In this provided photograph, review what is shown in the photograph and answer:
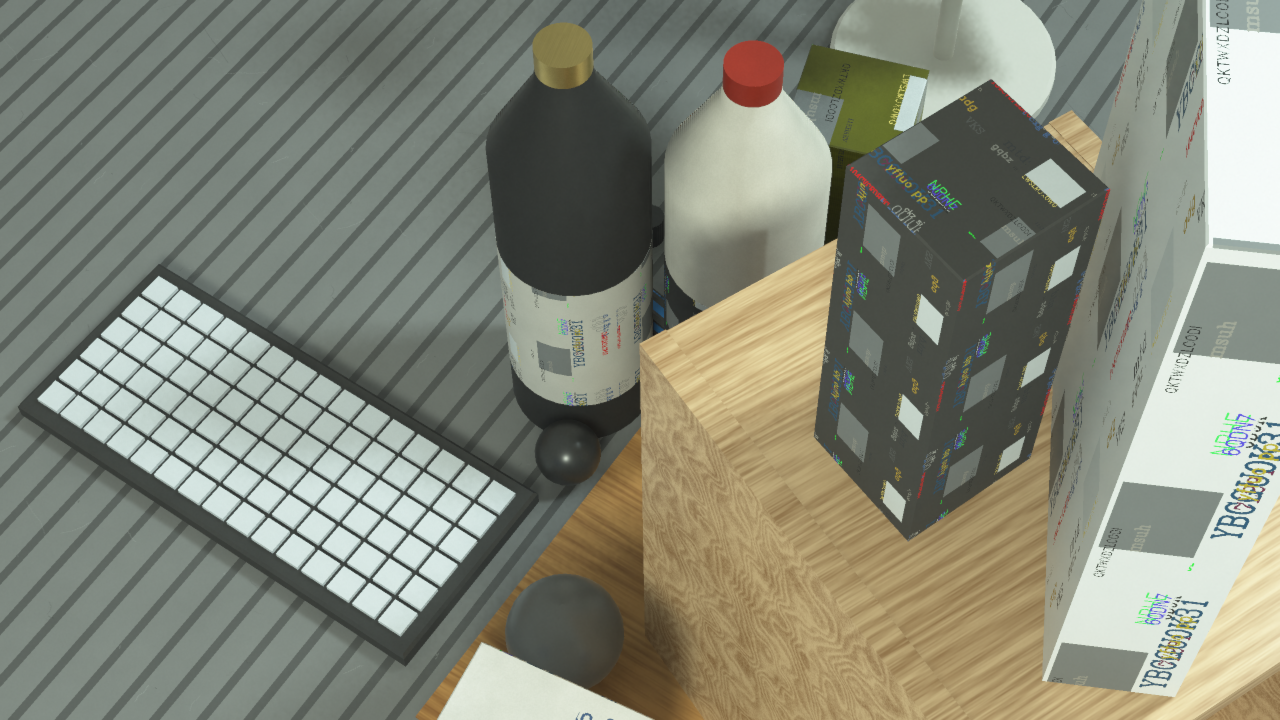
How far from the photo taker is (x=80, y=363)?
1.271 meters

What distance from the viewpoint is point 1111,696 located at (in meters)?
0.832

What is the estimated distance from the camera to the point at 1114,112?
808 mm

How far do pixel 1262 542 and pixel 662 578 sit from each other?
336 mm

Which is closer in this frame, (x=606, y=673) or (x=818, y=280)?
(x=818, y=280)

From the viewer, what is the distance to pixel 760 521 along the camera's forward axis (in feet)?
2.938

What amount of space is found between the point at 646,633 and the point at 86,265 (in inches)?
17.76

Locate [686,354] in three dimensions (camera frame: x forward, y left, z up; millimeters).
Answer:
(924, -21, 2)

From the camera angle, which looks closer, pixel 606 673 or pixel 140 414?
pixel 606 673

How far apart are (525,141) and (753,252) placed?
0.432 feet

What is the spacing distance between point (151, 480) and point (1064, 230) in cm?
67.7

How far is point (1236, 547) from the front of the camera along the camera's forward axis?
72.3cm

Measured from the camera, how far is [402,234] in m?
1.344

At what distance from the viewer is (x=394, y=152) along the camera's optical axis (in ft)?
4.530

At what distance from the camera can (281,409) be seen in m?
1.252

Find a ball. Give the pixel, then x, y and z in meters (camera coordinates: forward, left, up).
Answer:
(566, 628), at (1.116, 0.040, -0.146)

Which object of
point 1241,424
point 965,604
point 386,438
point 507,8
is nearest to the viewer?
point 1241,424

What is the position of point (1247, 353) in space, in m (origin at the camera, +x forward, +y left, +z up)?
(0.624, -0.185, 0.002)
